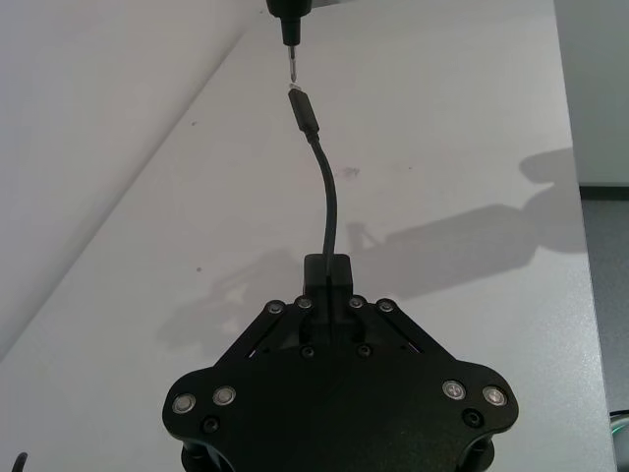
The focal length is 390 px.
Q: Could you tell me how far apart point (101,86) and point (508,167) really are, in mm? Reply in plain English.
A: The real-world distance between point (101,86) and point (508,167) is approximately 501mm.
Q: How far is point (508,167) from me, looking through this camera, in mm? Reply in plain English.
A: The distance between the lens and point (508,167) is 380mm.
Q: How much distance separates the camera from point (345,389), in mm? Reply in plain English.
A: The photo places point (345,389) at a depth of 110mm.
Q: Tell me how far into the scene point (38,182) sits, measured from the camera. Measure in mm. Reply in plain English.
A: The estimated depth of point (38,182) from the camera is 437mm.
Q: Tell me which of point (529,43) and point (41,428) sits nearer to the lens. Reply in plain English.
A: Of point (529,43) and point (41,428), the lower depth value goes to point (41,428).
